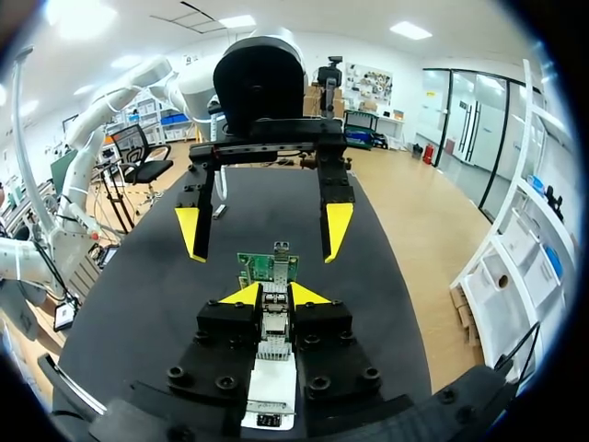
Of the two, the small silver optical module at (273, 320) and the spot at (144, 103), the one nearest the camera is the small silver optical module at (273, 320).
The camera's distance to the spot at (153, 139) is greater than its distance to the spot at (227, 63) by one hundred forty-four inches.
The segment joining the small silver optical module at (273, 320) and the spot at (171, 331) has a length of ten inches.
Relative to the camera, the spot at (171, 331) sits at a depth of nine inches.
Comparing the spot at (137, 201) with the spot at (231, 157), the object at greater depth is the spot at (137, 201).
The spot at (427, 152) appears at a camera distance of one hundred nineteen inches.
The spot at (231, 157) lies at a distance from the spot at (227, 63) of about three inches.
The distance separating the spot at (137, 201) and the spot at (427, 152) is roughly one hundred ninety-eight inches.
